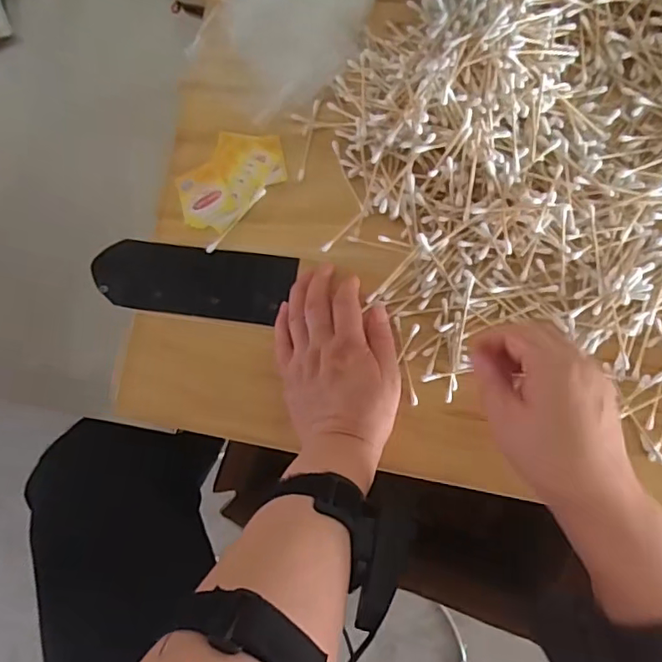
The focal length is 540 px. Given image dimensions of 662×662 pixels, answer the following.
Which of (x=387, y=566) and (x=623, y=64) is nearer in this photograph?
(x=387, y=566)

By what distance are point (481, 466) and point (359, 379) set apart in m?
0.114

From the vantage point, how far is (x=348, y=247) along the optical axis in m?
0.460

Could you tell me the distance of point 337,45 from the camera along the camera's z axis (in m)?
0.468

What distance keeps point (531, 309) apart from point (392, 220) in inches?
5.29

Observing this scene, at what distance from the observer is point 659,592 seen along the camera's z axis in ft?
0.924

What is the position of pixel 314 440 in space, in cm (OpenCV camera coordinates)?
(-1.2, 7.9, 39.1)

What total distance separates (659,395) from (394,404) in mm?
206

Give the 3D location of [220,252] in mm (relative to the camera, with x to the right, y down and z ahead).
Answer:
(-97, -69, 474)

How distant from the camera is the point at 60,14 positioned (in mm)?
621

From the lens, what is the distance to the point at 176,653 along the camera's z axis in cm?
22.3

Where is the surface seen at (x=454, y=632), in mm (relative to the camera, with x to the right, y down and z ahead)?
(201, 491, 885)

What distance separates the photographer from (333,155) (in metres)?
0.468

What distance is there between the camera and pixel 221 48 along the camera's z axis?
1.570ft

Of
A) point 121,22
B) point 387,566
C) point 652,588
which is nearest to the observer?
point 652,588

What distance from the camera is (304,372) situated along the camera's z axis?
0.417 m

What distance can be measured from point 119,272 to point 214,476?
9.21 inches

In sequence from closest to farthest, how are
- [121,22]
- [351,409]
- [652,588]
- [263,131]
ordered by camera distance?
[652,588] → [351,409] → [263,131] → [121,22]

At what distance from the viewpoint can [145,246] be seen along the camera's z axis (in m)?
0.480

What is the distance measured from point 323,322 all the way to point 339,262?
0.067 m

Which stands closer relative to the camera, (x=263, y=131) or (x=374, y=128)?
(x=374, y=128)

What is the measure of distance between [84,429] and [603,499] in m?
0.435
